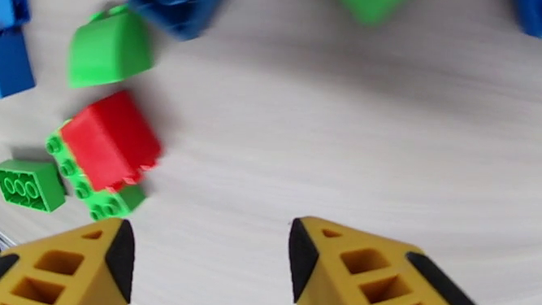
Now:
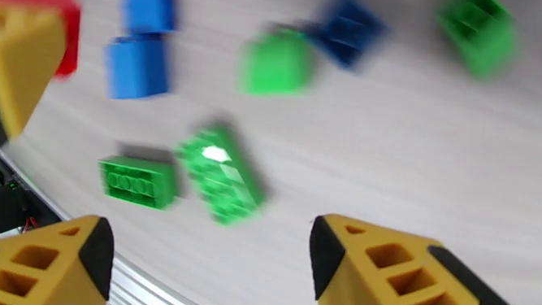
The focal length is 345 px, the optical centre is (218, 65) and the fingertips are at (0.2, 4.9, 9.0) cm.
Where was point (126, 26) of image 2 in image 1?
out of view
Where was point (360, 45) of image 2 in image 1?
[191, 4]
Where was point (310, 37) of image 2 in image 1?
[138, 5]
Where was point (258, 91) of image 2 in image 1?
[83, 82]
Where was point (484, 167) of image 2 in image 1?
[399, 138]
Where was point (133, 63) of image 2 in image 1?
out of view
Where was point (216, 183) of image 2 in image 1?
[86, 177]
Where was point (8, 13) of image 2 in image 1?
out of view
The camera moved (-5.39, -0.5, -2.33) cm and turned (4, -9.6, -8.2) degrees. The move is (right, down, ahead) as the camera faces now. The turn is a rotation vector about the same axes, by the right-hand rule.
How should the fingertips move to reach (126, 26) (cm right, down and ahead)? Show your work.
Same point in image 1: out of view, so can't triangulate
Estimated depth ≈ 24.2 cm
Right of the camera ≈ -6.6 cm
Down from the camera ≈ -2.8 cm
Offset = (right, down, depth) − fingertips = (-6.6, -2.8, 24.2) − (0.2, 4.9, 9.0) = (-6.8, -7.7, 15.2) cm
Would closing now pinch that exact spot? no
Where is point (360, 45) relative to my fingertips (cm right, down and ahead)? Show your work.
Same point in image 1: (191, 4)
Lens distortion: too large to triangulate
Estimated depth ≈ 15.8 cm
Right of the camera ≈ 7.0 cm
Down from the camera ≈ -0.9 cm
Offset = (right, down, depth) − fingertips = (7.0, -0.9, 15.8) − (0.2, 4.9, 9.0) = (6.8, -5.8, 6.8) cm
Would closing now pinch that exact spot? no
